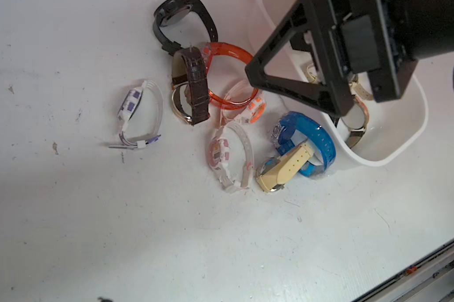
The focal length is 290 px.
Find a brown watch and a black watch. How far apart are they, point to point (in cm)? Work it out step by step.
Brown watch: at (190, 64), depth ≈ 26.7 cm
Black watch: at (184, 4), depth ≈ 30.2 cm
Offset in the image plane ≈ 7.0 cm
Depth offset = 30.2 - 26.7 = 3.5 cm
Total distance = √(offset in the image plane² + depth offset²) = √(7.0² + 3.5²) = 7.8 cm
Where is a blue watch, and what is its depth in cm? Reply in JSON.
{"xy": [295, 121], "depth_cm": 31.5}
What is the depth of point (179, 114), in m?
0.313
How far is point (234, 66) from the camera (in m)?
0.360
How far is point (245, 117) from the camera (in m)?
0.323
